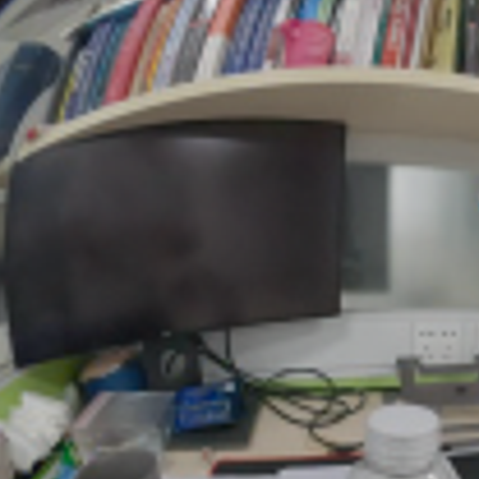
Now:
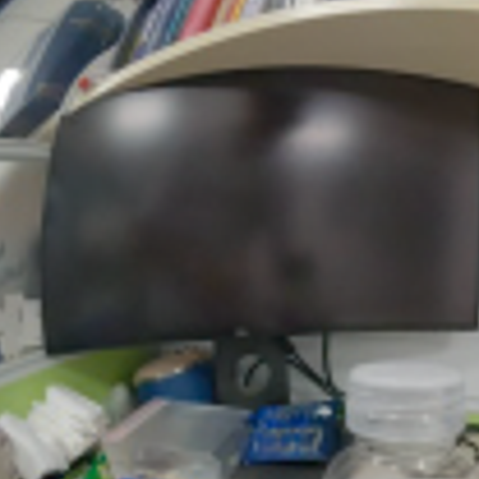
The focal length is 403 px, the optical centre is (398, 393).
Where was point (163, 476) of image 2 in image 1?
[119, 449]
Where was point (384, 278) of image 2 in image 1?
[268, 283]
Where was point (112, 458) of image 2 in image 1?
[80, 441]
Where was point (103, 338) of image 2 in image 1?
[61, 348]
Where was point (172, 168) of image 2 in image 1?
[107, 209]
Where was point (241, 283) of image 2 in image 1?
[164, 296]
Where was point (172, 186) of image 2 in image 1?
[107, 224]
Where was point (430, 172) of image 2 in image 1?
[301, 199]
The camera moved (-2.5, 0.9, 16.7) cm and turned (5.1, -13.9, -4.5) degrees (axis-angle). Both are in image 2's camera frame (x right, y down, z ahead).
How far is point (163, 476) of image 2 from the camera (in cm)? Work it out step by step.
Same point in image 1: (119, 449)
Lens distortion: too large to triangulate
Depth by eye ≈ 36.8 cm
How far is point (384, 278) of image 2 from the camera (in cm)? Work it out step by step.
Same point in image 1: (268, 283)
Lens distortion: too large to triangulate
Depth by eye ≈ 44.4 cm
